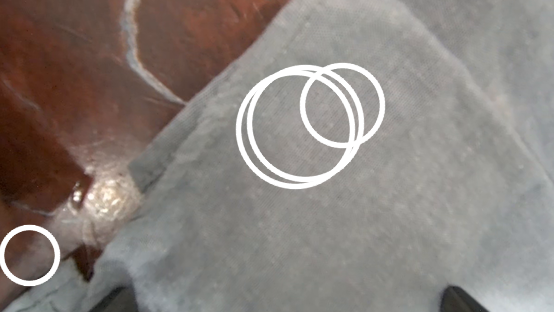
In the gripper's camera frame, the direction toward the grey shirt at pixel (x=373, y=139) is up.
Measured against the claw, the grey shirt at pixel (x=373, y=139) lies right.
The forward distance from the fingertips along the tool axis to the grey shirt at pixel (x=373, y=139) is 1.6 cm.
